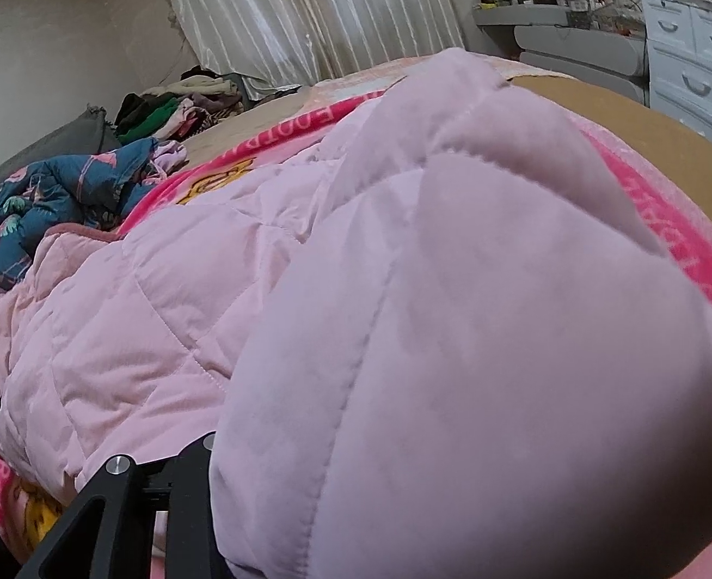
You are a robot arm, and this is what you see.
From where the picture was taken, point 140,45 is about 1880 mm away.
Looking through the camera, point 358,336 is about 63 mm away.
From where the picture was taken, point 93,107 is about 1496 mm away.
